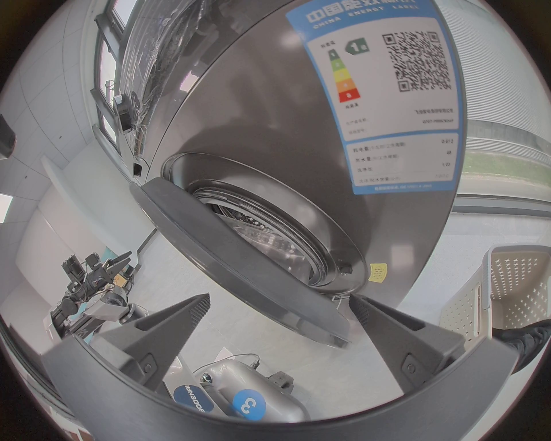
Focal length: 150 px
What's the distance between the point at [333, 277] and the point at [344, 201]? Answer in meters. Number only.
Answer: 0.180
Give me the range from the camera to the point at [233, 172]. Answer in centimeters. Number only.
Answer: 13.5
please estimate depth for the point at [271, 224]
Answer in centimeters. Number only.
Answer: 18.3
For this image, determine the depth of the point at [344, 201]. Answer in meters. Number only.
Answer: 0.101
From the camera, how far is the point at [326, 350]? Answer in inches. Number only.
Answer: 17.1
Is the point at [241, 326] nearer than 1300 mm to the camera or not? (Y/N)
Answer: Y
